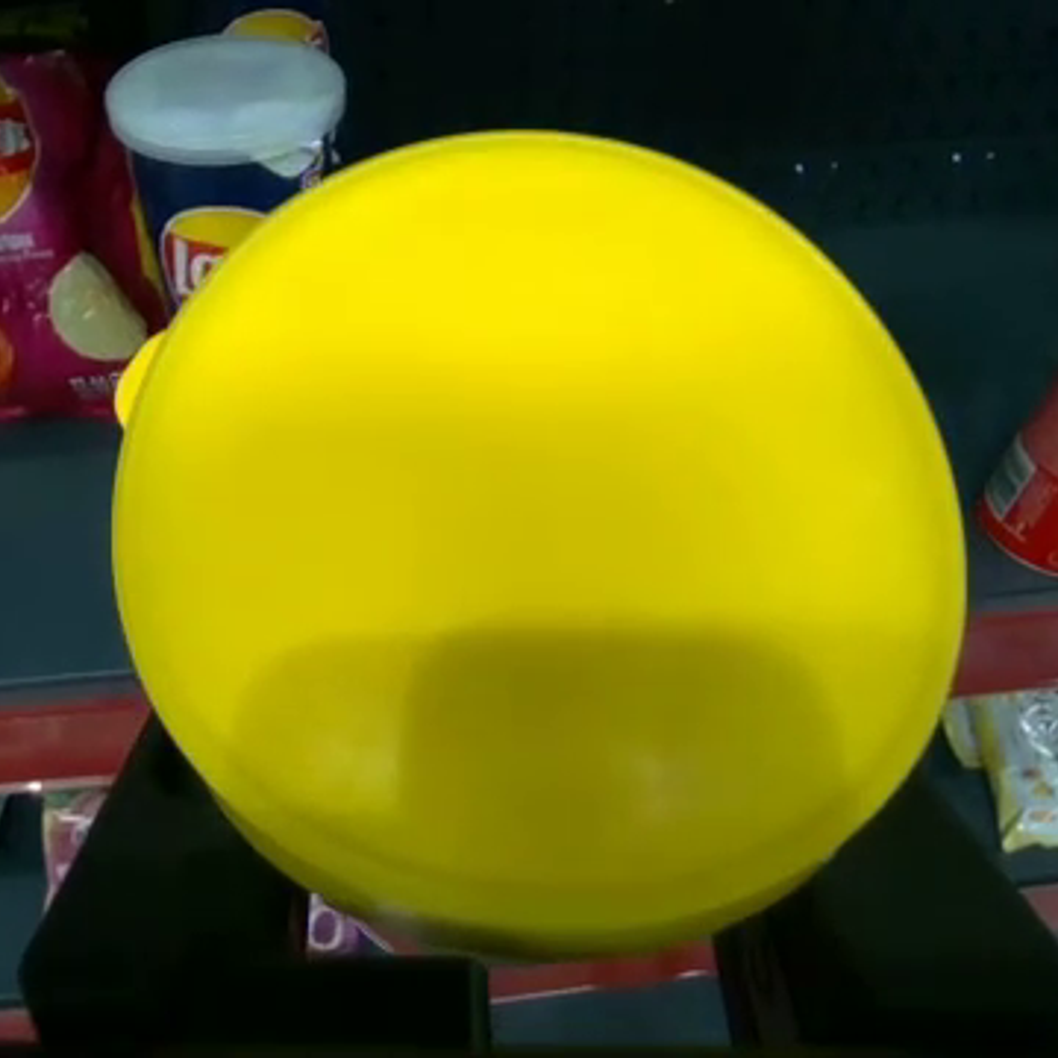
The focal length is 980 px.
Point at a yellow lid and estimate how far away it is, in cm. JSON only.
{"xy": [539, 530], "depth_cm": 6.9}
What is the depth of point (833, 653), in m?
0.068
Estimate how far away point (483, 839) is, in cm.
6.4
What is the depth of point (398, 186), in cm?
8.0
